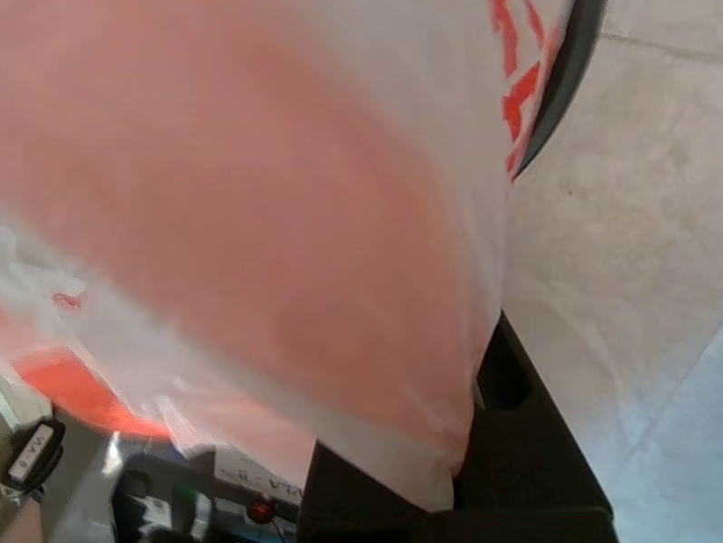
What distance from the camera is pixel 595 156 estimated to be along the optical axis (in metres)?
0.546

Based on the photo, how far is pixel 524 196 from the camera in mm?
594

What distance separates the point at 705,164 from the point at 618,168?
74mm

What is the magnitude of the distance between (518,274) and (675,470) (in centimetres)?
35.2

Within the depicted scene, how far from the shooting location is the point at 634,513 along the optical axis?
2.584ft

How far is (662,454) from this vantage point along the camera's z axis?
74.0cm

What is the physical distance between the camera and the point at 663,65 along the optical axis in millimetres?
483

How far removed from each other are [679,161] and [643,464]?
42.1cm

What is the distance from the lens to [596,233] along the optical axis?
1.942 feet

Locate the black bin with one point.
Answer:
(583, 33)

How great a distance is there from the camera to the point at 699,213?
21.76 inches

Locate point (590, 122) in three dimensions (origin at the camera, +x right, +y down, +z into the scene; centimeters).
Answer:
(21.1, -13.8, 53.1)

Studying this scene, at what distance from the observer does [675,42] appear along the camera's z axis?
1.540 feet

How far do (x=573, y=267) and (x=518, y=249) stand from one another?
6.1cm

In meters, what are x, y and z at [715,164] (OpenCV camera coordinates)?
(0.322, -0.098, 0.523)
